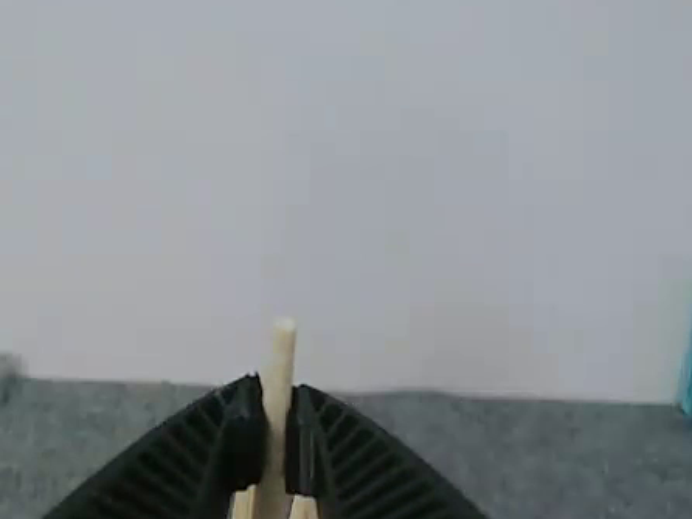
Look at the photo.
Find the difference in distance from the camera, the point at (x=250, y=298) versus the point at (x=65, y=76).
around 81 mm
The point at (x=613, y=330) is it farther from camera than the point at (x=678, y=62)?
yes
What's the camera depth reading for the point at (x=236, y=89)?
around 419 mm
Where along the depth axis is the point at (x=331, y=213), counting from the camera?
around 462 mm
